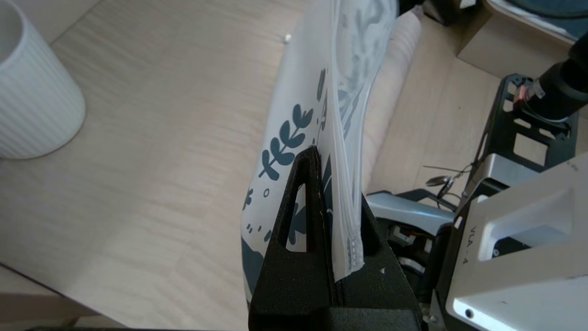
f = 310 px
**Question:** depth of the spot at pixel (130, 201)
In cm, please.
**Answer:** 26.6 cm

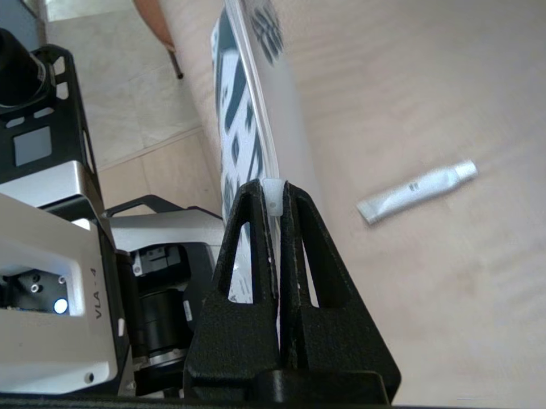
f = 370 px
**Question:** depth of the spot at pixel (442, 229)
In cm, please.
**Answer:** 22.9 cm

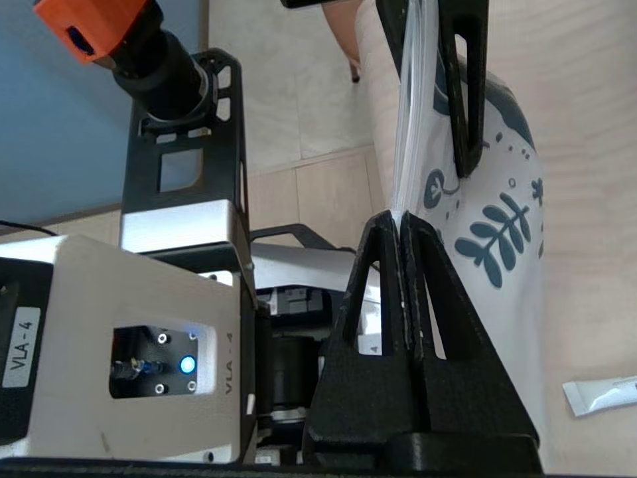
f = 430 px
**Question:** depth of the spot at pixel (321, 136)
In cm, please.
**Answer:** 129.9 cm

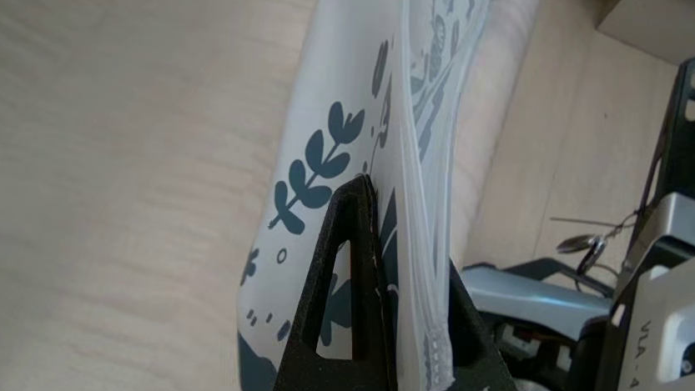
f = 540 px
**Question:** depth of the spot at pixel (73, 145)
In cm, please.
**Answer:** 29.0 cm

